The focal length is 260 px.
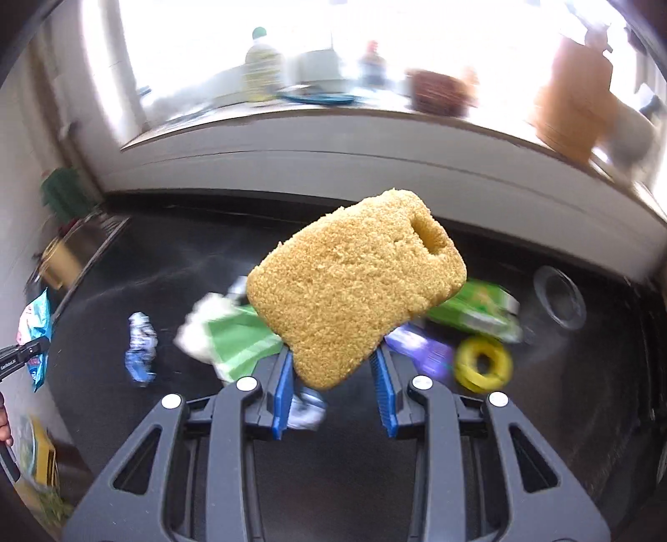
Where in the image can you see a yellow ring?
[484, 363]

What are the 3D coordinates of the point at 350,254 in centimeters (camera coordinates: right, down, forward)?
(0.7, -0.9, 10.5)

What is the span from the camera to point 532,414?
0.606 ft

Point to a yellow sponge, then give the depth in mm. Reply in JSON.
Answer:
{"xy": [354, 287], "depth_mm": 102}

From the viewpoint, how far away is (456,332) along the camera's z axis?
10.12 inches

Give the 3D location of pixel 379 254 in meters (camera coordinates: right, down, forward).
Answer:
(0.019, -0.009, 0.105)

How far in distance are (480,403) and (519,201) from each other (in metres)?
0.294

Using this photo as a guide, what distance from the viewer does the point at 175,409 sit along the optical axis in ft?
0.203

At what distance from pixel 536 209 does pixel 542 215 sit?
0.53 inches

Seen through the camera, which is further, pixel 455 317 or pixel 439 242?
pixel 455 317

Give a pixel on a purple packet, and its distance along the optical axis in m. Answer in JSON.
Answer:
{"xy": [421, 350], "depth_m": 0.244}

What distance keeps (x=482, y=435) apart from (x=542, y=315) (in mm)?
298

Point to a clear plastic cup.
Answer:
(559, 295)

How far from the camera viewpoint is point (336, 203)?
353 mm

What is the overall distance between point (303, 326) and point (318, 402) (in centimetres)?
15.8

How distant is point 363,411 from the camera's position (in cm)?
21.7

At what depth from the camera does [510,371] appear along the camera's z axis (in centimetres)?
22.1

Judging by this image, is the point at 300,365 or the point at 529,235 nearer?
the point at 300,365

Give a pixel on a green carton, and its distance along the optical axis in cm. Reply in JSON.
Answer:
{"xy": [475, 313], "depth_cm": 23.1}

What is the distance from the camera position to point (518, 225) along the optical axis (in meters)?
0.273

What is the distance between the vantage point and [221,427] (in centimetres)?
5.8

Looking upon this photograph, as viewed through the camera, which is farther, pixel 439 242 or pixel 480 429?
pixel 439 242
